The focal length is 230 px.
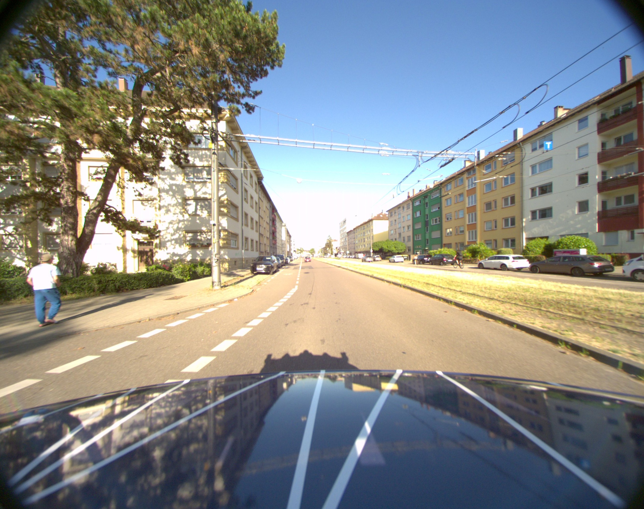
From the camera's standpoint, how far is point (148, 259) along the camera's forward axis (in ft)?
71.0

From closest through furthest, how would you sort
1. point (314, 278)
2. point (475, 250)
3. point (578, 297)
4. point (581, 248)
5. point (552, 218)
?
1. point (578, 297)
2. point (314, 278)
3. point (581, 248)
4. point (552, 218)
5. point (475, 250)

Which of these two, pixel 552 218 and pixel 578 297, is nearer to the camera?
pixel 578 297

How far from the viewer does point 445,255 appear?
2986 centimetres

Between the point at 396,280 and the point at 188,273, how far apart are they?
12.2 metres

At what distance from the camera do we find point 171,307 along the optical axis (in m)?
7.69

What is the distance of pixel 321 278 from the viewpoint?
1542 centimetres

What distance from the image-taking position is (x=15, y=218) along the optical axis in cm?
2031

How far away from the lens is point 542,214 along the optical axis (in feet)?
87.5

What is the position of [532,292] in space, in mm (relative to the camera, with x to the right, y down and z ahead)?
(6918, 1163, 7489)

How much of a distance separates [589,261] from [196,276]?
25.9m

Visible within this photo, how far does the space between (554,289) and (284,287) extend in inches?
447

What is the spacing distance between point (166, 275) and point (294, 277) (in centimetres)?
840

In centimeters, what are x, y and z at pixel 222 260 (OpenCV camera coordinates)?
(-955, 36, 2151)

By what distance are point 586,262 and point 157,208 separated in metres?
34.0

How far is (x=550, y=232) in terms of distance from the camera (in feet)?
83.6

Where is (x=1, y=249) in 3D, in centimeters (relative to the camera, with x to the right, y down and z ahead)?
(-2873, -70, 2018)

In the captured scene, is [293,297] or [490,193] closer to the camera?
[293,297]

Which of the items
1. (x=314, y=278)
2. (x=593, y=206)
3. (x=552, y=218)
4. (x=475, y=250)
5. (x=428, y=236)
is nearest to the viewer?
(x=314, y=278)

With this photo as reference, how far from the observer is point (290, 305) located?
312 inches

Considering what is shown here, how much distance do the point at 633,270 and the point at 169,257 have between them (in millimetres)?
32810

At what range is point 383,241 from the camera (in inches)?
2403

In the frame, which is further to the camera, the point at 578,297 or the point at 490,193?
the point at 490,193
